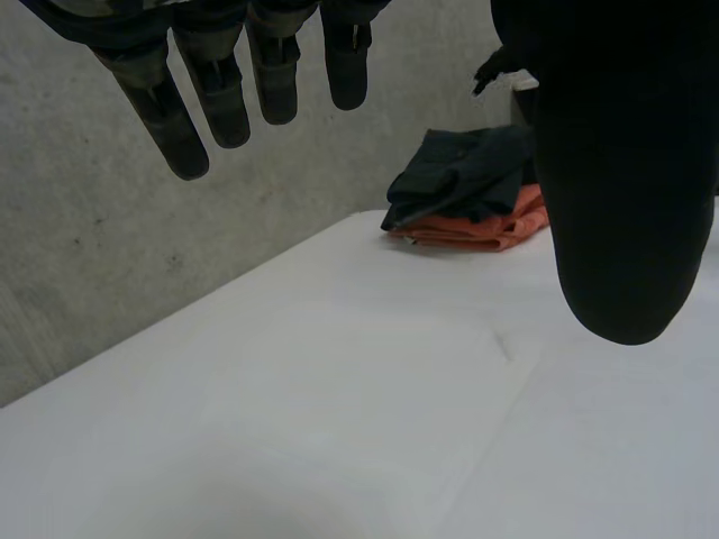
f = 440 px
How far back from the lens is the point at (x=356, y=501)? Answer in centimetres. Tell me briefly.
Approximately 28.1 cm.
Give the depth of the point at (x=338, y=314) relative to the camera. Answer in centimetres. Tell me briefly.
53.1 cm.
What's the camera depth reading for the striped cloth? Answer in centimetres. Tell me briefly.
This image doesn't seem to have a striped cloth in it.
